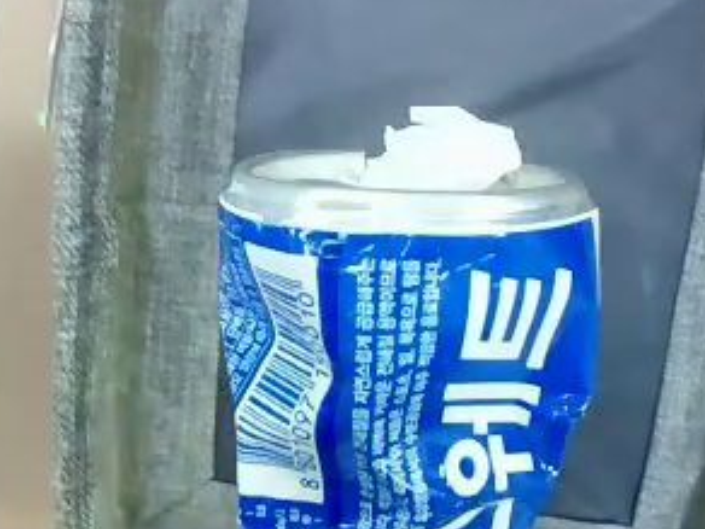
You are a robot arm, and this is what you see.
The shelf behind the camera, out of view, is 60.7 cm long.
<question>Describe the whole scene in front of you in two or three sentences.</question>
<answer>A dented blue can-like container with white Korean lettering and a barcode sits against the dark lining of a grey fabric bin. A crumpled or torn white piece, perhaps paper, is on its silvery end. A plain tan area shows along the left edge.</answer>
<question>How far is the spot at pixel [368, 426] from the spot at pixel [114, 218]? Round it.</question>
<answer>Around 0.15 metres</answer>
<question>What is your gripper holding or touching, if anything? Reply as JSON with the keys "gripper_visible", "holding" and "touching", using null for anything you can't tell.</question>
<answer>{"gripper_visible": false, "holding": null, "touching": null}</answer>
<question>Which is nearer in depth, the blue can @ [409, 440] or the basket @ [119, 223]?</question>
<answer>The blue can</answer>
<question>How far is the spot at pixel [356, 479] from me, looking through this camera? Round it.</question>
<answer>Around 0.11 metres</answer>
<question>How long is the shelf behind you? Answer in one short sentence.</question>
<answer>The shelf is 60.7 cm long.</answer>
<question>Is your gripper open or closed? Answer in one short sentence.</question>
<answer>I can't tell, because no part of my gripper is in view.</answer>
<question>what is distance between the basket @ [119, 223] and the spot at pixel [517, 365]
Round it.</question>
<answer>Around 0.17 metres</answer>
